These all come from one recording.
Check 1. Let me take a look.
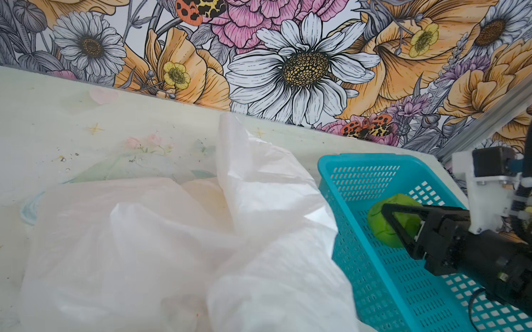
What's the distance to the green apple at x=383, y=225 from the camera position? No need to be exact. 40cm
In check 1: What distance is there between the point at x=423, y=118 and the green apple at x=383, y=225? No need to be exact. 47cm
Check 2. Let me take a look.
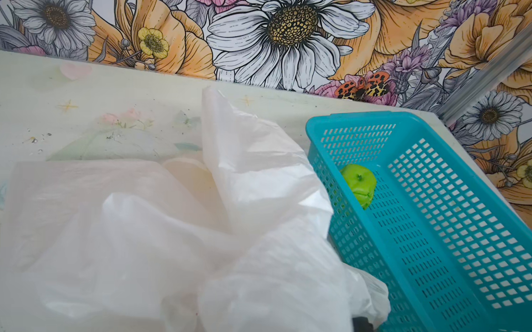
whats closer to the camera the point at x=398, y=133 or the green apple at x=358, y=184 The green apple at x=358, y=184
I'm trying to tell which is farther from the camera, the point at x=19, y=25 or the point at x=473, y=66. The point at x=473, y=66
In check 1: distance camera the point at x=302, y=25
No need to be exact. 49cm
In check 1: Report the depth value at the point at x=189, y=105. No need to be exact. 54cm
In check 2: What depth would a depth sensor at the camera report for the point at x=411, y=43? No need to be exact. 60cm
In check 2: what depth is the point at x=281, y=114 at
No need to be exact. 54cm
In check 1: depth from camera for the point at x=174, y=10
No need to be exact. 44cm
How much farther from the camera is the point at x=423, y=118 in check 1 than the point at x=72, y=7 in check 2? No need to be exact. 32cm
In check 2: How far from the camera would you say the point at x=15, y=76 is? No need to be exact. 37cm
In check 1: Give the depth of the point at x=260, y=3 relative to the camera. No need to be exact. 46cm
